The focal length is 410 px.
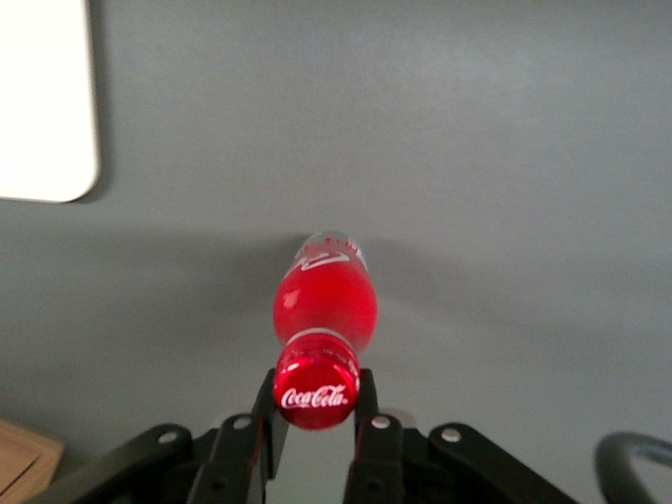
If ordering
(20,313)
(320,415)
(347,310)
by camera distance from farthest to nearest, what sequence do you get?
(20,313) → (347,310) → (320,415)

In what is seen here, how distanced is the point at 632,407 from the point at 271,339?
14.00 inches

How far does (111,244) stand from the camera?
1.179 ft

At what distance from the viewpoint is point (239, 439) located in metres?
0.103

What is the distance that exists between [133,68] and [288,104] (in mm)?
129

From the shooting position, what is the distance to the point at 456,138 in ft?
1.091

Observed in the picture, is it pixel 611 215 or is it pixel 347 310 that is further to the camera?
pixel 611 215

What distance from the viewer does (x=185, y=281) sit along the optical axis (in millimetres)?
368

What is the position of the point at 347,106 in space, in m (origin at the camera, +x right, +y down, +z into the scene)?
(0.005, -0.120, 0.332)

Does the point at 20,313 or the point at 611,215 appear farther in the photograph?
the point at 20,313

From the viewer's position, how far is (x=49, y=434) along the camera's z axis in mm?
410

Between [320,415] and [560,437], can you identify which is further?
[560,437]

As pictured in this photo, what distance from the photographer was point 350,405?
13.0cm

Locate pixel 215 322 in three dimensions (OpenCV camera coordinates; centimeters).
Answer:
(-11.7, 6.6, 37.8)

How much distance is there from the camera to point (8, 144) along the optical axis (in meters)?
0.341

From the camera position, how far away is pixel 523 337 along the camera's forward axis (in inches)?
14.65

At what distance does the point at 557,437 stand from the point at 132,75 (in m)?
0.512

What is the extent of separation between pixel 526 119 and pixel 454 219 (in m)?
0.099

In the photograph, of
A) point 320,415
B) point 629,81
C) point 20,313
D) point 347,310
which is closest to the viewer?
point 320,415

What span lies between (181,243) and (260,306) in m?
0.091

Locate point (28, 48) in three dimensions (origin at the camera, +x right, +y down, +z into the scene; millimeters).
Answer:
(-250, -163, 322)

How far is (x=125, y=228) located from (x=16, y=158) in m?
0.107

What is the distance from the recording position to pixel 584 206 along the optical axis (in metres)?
0.343
